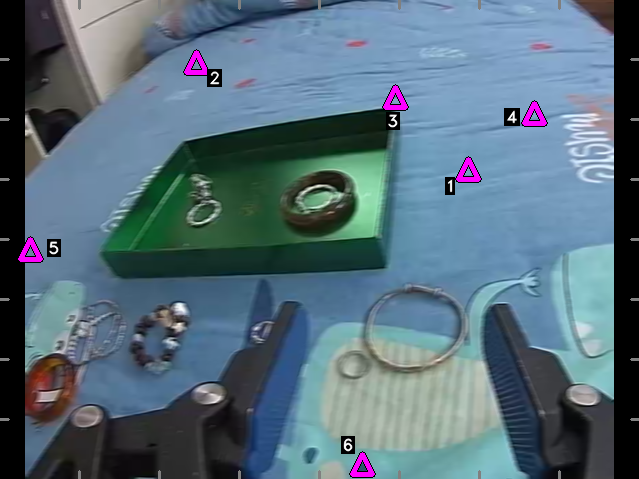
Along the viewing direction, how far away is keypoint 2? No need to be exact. Roughly 110 cm.
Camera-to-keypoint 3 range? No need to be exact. Roughly 57 cm.
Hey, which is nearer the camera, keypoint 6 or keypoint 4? Keypoint 6.
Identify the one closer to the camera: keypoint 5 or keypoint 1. Keypoint 1.
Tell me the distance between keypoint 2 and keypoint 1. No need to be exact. Roughly 96 cm.
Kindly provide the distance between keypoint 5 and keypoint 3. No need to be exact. Roughly 61 cm.
